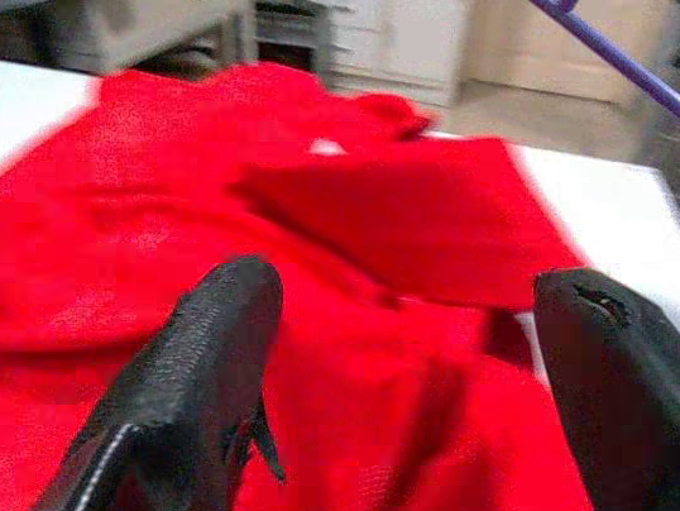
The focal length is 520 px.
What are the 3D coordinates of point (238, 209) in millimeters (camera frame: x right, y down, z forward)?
(-40, -18, 206)

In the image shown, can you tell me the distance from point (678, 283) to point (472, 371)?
7.61 inches

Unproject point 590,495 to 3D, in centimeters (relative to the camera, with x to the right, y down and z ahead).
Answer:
(3.7, 3.6, 7.4)

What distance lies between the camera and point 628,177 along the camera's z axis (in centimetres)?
37.7

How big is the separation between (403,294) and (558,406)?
11.7 cm

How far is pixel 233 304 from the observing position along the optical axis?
7.7 centimetres

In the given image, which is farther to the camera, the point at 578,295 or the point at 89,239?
the point at 89,239

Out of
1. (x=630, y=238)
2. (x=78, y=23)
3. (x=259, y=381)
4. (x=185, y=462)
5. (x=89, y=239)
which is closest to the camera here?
(x=185, y=462)

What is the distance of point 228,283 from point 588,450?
6.1 cm

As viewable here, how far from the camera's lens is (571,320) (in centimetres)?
7.9

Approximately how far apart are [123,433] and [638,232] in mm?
347

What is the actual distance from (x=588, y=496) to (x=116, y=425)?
0.067 metres

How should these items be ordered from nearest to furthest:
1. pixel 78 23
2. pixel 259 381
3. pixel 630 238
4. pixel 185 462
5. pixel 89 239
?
pixel 185 462
pixel 259 381
pixel 89 239
pixel 630 238
pixel 78 23

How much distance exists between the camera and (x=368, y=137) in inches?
12.65

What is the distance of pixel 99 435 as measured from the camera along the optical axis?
5.7 cm

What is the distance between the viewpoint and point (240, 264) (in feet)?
0.293

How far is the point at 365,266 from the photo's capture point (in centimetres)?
20.3

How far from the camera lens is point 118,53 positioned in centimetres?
89.4

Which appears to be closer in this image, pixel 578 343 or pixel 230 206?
pixel 578 343

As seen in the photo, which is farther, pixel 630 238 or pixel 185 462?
pixel 630 238

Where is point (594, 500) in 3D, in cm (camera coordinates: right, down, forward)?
(3.7, 3.6, 7.3)

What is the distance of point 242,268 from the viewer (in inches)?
3.45
